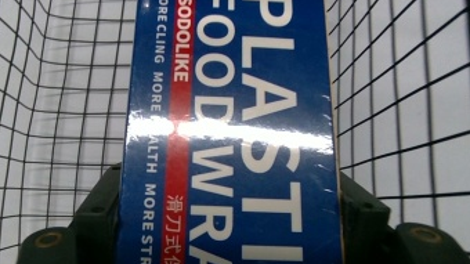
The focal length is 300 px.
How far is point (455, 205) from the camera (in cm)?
13.2
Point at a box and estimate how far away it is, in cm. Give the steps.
Location: (228, 250)
Endpoints: (125, 158), (333, 158)
Size in pixels = 333 - 125 = 208 px
Real size: about 4.3 cm
Depth = focal length * real size / size in pixels = 300 * 4.3 / 208 = 6.2 cm
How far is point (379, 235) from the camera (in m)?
0.063
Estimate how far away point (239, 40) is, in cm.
6.7
